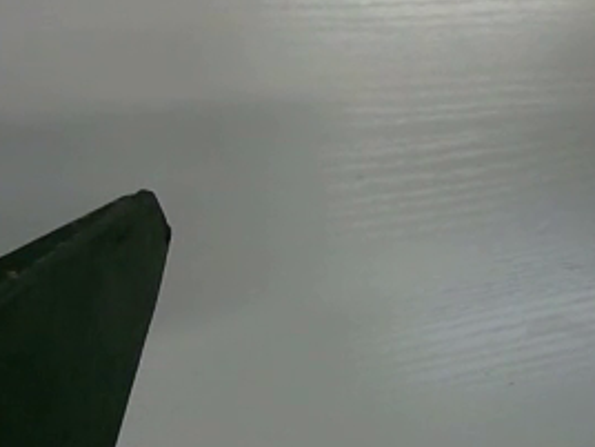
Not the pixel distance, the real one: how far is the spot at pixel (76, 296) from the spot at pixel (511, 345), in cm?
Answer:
23.1 centimetres
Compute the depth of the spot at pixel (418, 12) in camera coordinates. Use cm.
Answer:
28.7 centimetres
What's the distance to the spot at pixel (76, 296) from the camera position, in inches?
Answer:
5.0 inches
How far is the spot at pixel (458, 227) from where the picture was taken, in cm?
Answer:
31.0 centimetres
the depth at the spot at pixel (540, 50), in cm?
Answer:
29.7 centimetres
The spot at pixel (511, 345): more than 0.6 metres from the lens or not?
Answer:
No
